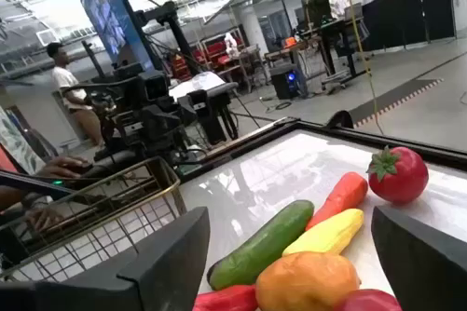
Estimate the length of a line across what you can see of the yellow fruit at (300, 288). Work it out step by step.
Physical span ≈ 9.1 cm
Edges: (256, 288), (358, 288)
Span in the image = 358 − 256 = 102 px
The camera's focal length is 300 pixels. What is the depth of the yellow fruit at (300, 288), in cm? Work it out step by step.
Distance from the camera = focal length × physical span / span in the image = 300 × 9.1 / 102 = 26.8 cm
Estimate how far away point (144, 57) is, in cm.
90.7
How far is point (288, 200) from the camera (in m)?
0.50
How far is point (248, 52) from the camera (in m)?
4.87
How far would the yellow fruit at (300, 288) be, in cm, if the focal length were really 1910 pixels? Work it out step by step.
Distance from the camera = focal length × physical span / span in the image = 1910 × 9.1 / 102 = 170.4 cm
